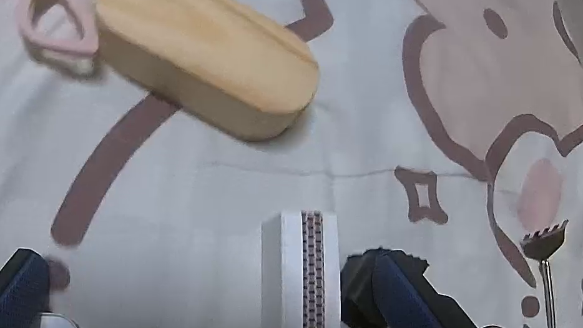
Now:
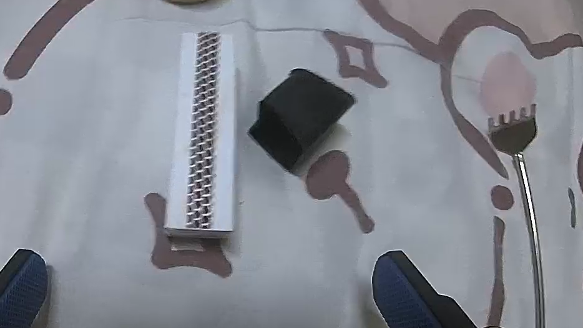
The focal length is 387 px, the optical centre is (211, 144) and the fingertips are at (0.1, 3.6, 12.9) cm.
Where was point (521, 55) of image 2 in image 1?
[553, 158]
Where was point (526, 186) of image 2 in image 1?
[549, 289]
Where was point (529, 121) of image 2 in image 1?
[559, 233]
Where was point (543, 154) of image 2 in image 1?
[565, 254]
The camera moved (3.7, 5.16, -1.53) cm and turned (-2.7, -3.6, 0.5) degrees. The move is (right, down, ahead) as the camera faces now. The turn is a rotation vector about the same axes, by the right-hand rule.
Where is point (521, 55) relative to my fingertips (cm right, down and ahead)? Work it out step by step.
Same point in image 1: (553, 158)
Lens distortion: too large to triangulate
Depth ≈ 17.1 cm
Right of the camera ≈ 18.5 cm
Down from the camera ≈ -5.3 cm
Offset = (right, down, depth) − fingertips = (18.5, -5.3, 17.1) − (0.1, 3.6, 12.9) = (18.4, -8.9, 4.2) cm
Would the fingertips close on that exact spot? no
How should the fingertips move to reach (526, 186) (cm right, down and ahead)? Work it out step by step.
Same point in image 1: (549, 289)
Lens distortion: too large to triangulate
Depth ≈ 14.6 cm
Right of the camera ≈ 15.9 cm
Down from the camera ≈ 2.1 cm
Offset = (right, down, depth) − fingertips = (15.9, 2.1, 14.6) − (0.1, 3.6, 12.9) = (15.8, -1.5, 1.7) cm
Would the fingertips close on that exact spot? no
